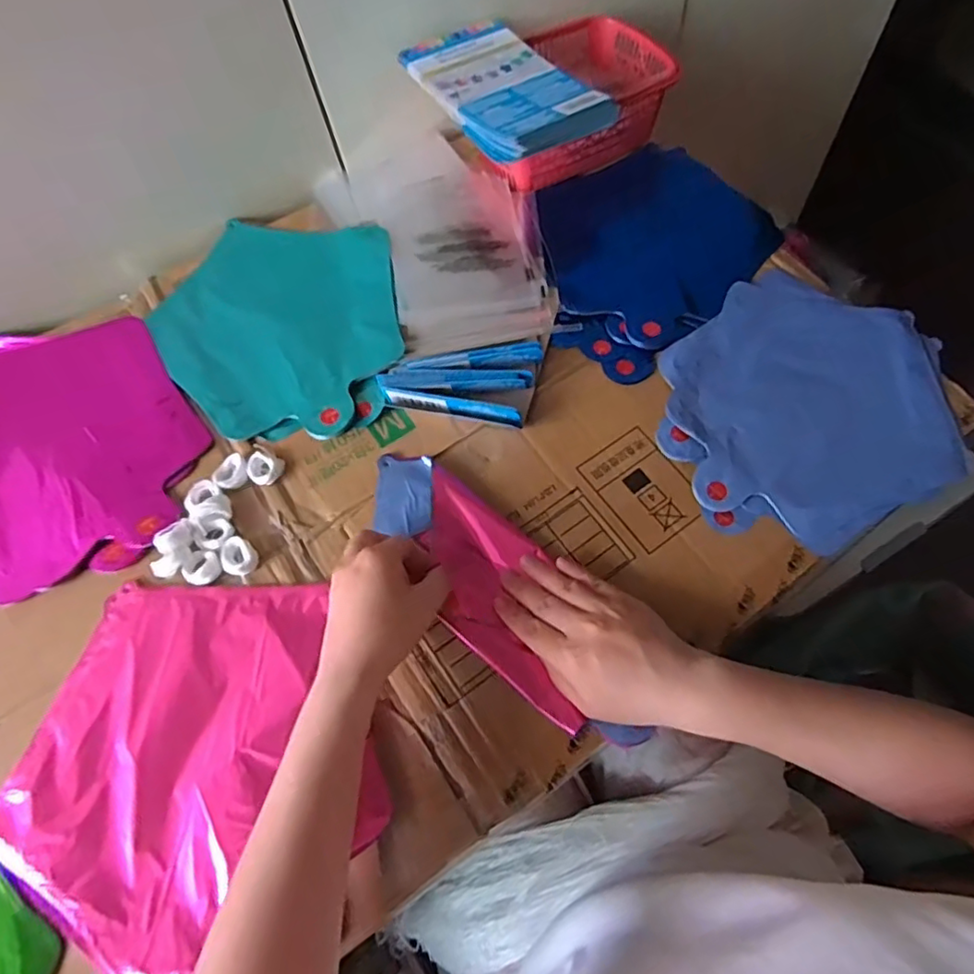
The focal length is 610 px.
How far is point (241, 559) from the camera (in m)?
0.434
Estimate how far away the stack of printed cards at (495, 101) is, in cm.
54.5
